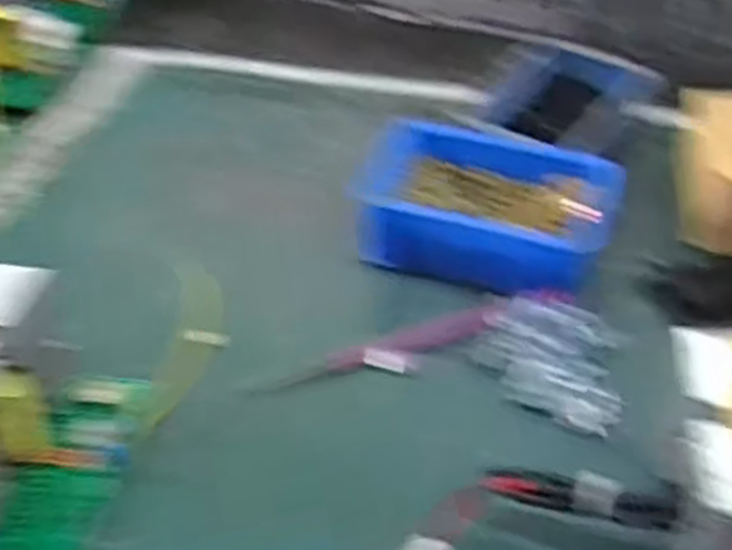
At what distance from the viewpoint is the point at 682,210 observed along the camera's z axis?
638 millimetres

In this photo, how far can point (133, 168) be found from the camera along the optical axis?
72.6 centimetres

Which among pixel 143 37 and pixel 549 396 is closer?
pixel 549 396

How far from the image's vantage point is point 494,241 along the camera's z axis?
0.57 meters

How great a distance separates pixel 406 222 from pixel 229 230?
135mm

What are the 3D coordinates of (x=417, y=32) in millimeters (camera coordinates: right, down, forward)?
(46, -215, 837)

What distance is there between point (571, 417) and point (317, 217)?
8.93 inches

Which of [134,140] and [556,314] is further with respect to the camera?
[134,140]

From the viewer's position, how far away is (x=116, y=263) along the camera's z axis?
63.1cm

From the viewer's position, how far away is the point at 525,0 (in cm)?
83.1

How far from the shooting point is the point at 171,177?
711 mm

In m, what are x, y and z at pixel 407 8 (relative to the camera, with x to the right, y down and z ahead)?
(0.038, -0.242, 0.857)

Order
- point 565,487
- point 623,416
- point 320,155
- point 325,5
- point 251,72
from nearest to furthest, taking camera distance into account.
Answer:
point 565,487 < point 623,416 < point 320,155 < point 251,72 < point 325,5

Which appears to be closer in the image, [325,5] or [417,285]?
[417,285]

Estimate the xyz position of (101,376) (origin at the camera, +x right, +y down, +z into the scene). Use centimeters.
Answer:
(-15.0, 5.7, 54.1)

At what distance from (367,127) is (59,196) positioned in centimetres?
23.2

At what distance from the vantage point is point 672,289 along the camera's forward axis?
60.7cm

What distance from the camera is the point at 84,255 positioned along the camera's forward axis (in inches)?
25.16

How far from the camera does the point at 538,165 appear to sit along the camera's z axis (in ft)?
2.03

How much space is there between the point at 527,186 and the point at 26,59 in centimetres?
44.7

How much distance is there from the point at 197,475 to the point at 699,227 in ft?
1.20

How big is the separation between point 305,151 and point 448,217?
0.594 ft

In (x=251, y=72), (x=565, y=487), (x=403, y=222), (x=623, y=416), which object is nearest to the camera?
(x=565, y=487)
